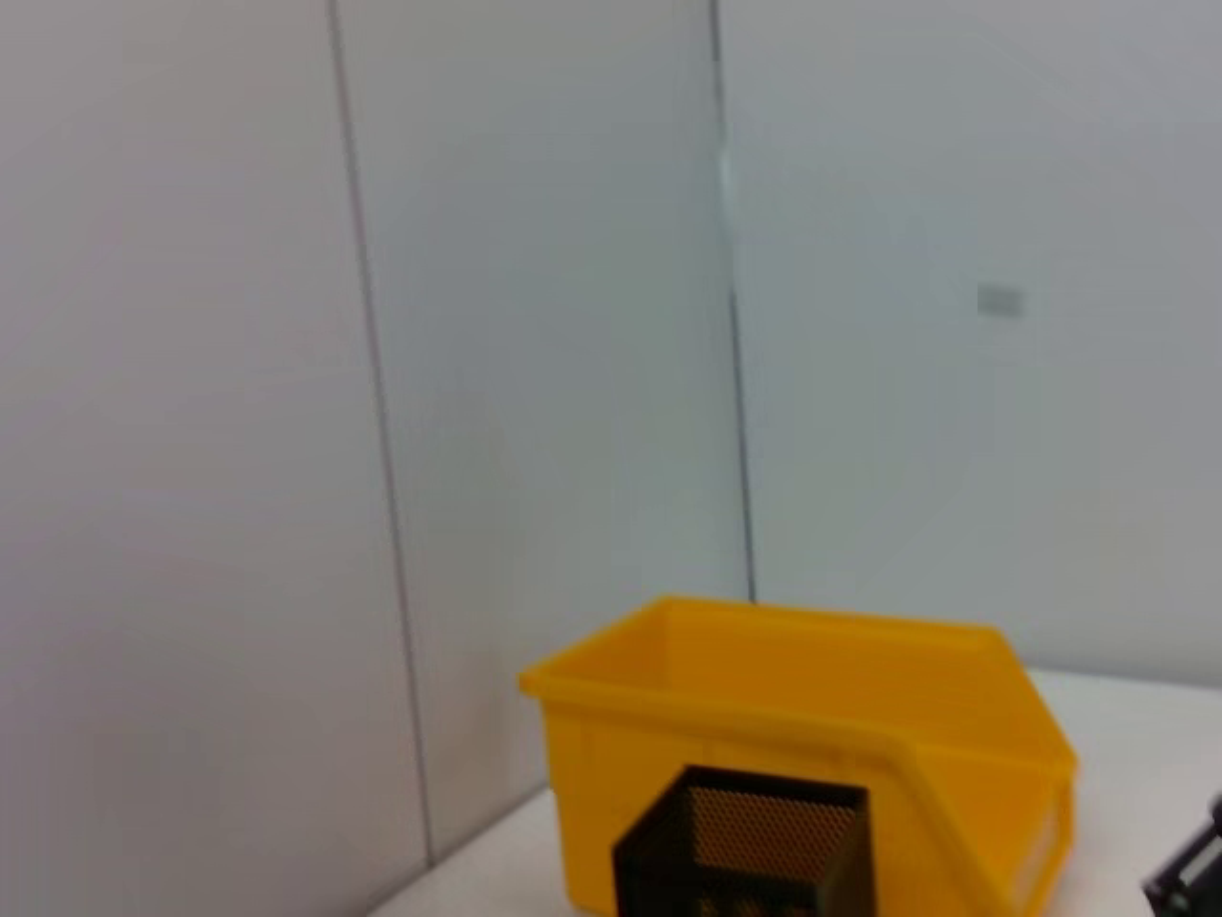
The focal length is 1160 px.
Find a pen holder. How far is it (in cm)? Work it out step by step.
Location: (743, 851)
Edge pixels: (619, 841), (869, 841)
Size in pixels = 869 - 619 = 250 px
Physical size ≈ 8.6 cm
Distance = focal length · physical size / size in pixels = 1160 · 8.6 / 250 = 39.9 cm
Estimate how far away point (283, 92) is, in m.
0.528
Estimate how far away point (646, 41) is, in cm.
78.8
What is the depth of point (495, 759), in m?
0.662
